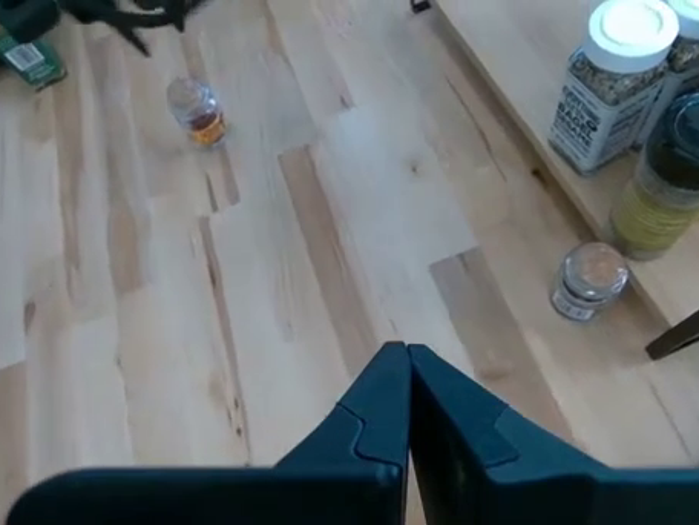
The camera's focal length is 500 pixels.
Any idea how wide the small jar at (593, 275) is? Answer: 4.0cm
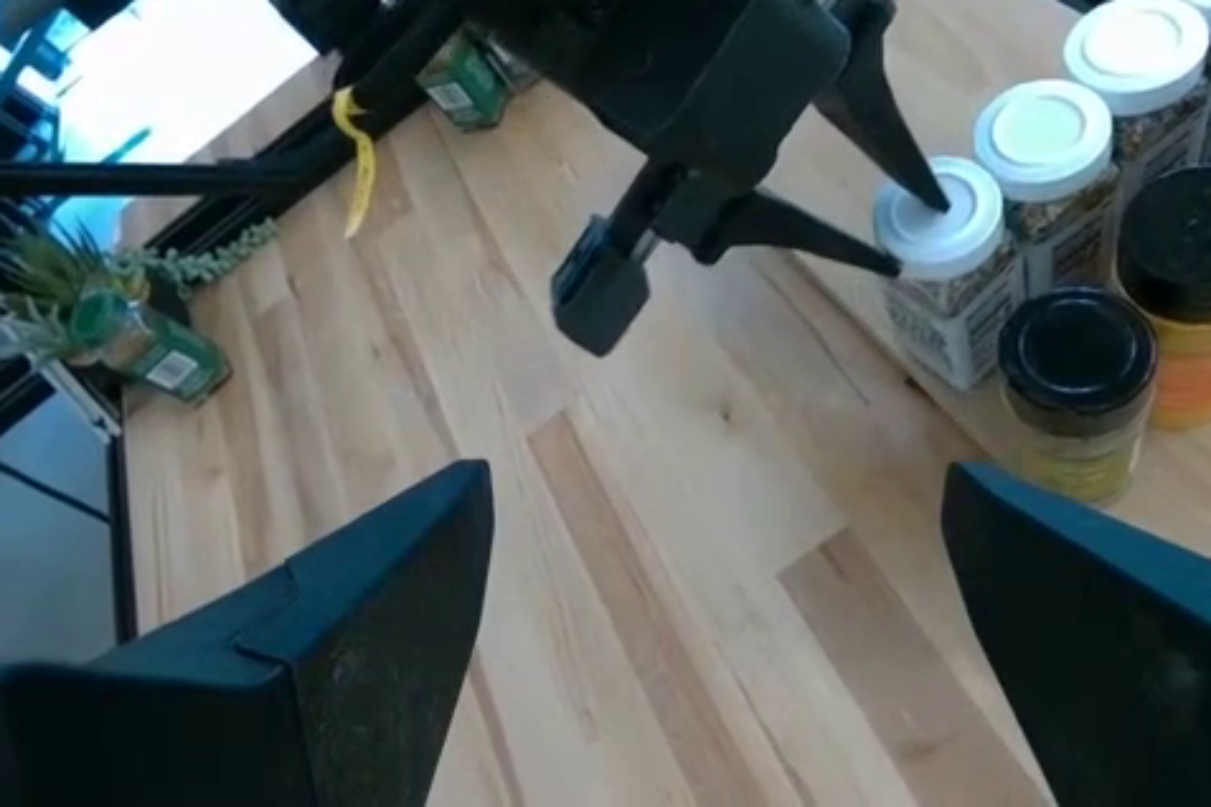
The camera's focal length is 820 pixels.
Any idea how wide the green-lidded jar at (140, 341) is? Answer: 4.9cm
